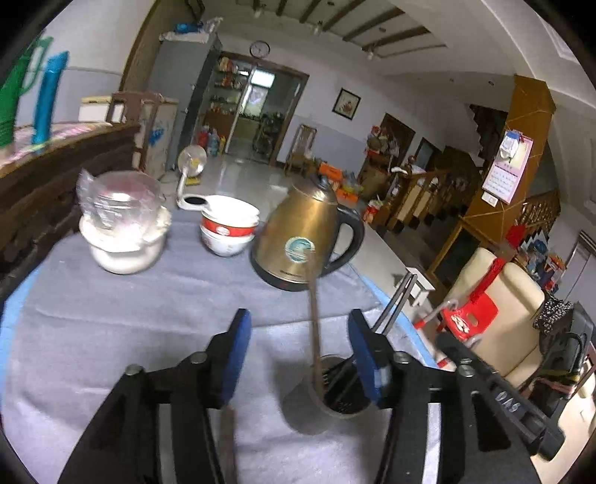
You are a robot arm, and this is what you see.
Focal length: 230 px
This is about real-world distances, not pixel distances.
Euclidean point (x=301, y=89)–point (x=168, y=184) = 3147 millimetres
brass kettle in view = true
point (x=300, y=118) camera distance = 3860 millimetres
